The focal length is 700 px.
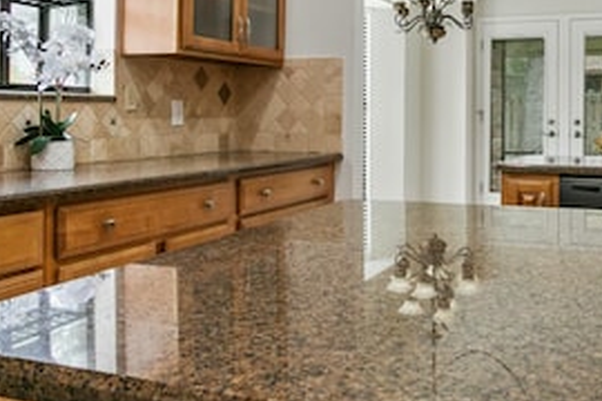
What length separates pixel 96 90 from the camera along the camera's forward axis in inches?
120

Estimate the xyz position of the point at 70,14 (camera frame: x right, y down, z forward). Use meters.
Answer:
(-0.96, -0.79, 2.98)

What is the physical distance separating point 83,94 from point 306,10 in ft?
4.27

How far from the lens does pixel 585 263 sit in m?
0.98

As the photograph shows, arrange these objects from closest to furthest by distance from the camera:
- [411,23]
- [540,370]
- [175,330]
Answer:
[540,370], [175,330], [411,23]

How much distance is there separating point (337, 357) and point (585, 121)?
6220 mm

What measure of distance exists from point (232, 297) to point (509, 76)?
623 centimetres

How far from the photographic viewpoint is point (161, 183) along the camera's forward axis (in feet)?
7.79

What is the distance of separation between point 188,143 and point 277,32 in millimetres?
738

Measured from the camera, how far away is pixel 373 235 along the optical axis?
1.22 meters

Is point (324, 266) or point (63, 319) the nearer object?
point (63, 319)

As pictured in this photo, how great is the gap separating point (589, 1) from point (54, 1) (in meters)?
4.94

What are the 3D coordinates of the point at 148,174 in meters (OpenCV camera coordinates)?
(-0.50, -0.10, 2.41)

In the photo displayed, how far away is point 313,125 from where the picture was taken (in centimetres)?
368

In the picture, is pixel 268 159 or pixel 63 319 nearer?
pixel 63 319

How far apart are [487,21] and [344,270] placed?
6091mm

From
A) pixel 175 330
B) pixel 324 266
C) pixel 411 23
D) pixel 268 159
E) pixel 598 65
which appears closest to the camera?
pixel 175 330

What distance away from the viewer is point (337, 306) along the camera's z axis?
0.79 m

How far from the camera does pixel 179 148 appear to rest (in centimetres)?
345

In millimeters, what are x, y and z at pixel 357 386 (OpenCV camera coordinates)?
(47, 142, 560)

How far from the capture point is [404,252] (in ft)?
3.49

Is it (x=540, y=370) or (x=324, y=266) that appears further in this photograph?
(x=324, y=266)

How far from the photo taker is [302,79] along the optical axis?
3703mm
